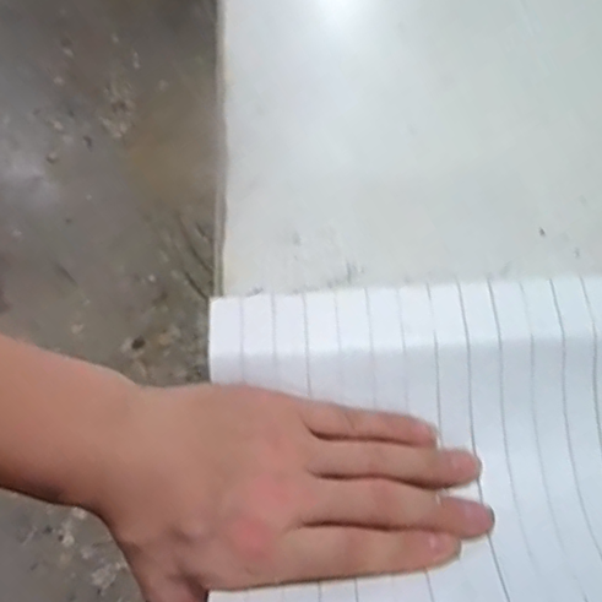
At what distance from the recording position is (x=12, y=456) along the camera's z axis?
0.266m

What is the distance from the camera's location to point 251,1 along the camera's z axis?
719 mm

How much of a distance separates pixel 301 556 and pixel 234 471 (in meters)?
0.045

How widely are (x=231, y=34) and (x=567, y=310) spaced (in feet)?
1.568

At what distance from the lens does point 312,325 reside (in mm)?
338

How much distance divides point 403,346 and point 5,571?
4.001 feet

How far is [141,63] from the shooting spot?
2.102 metres

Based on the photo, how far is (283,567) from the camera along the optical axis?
27.2cm

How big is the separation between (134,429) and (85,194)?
163.8 cm

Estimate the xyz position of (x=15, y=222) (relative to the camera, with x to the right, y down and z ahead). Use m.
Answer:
(-0.689, -0.172, 1.817)

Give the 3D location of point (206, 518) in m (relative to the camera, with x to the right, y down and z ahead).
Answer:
(-0.039, 0.090, 0.277)

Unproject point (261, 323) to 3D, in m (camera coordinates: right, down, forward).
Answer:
(-0.018, 0.013, 0.341)

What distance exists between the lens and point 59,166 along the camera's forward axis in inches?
73.86

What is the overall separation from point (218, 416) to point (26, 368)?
0.079m

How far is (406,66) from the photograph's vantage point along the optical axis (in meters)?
0.672

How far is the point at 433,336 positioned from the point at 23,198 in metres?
1.705

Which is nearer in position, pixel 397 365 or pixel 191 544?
pixel 191 544

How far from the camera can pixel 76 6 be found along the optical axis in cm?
221.1

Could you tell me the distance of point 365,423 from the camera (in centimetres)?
30.9
